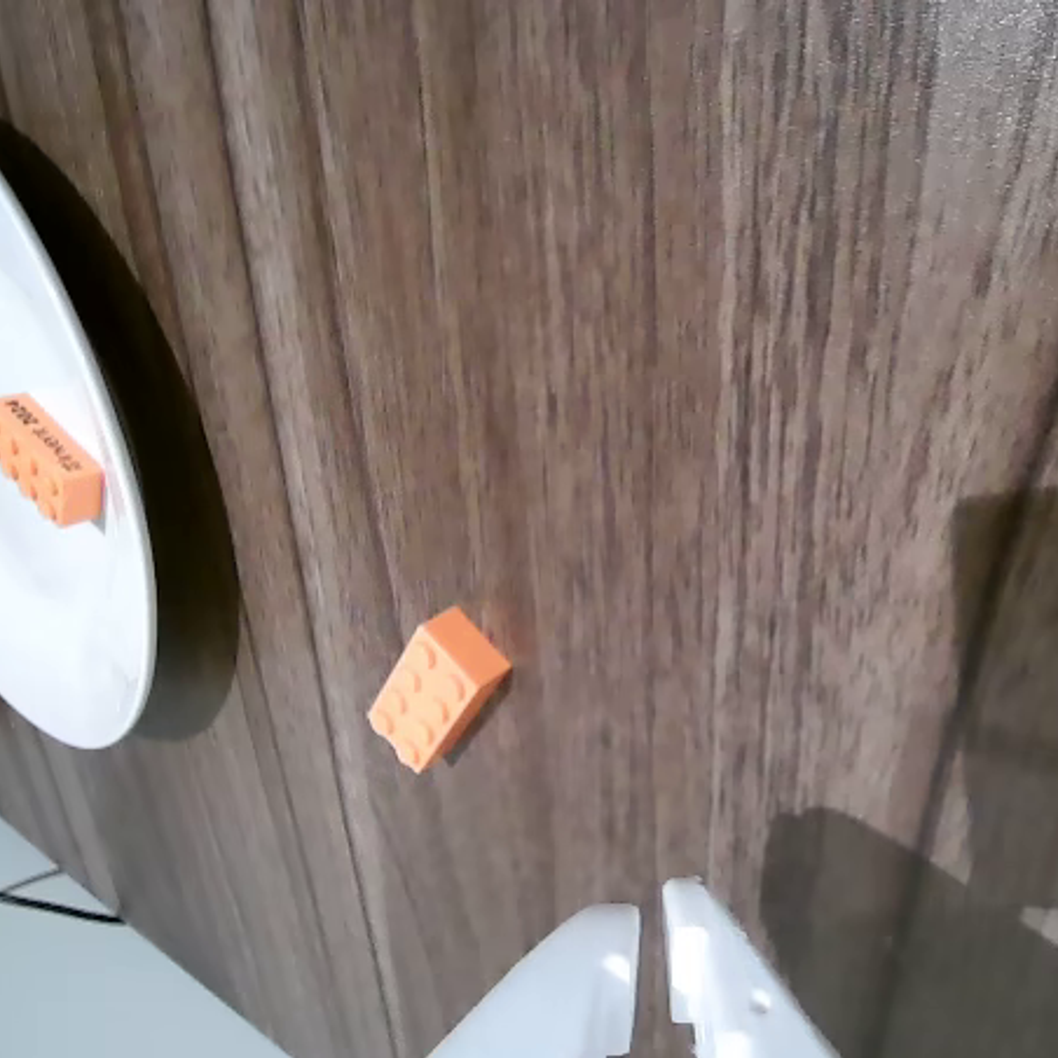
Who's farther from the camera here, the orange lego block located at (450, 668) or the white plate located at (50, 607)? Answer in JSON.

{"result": "white plate"}

